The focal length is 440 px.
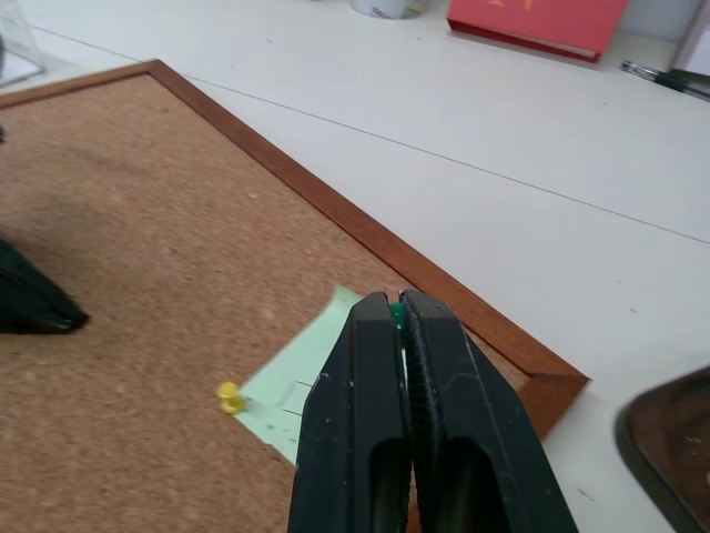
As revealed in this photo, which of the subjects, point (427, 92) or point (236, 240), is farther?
point (427, 92)

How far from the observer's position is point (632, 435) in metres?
0.160

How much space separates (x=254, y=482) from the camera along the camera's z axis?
0.145 metres

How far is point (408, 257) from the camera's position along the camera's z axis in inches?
8.81

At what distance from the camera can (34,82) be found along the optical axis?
1.124 feet

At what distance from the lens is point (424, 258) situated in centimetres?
22.4

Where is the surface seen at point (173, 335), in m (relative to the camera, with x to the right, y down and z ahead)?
(-0.075, 0.030, 0.183)

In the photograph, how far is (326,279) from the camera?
0.211 meters

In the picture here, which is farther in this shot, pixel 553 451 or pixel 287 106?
pixel 287 106

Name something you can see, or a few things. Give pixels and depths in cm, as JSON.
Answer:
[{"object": "dark brown tray", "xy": [678, 443], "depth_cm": 15.7}]

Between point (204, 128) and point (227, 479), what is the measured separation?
9.33 inches

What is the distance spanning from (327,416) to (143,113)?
31.6cm

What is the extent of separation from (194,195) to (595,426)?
0.748 ft

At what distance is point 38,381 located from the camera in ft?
0.542

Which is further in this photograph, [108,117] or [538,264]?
[108,117]

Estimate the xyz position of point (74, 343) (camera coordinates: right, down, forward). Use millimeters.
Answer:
(-114, 33, 178)

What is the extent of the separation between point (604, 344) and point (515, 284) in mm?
49

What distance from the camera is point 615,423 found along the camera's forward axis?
0.173 metres
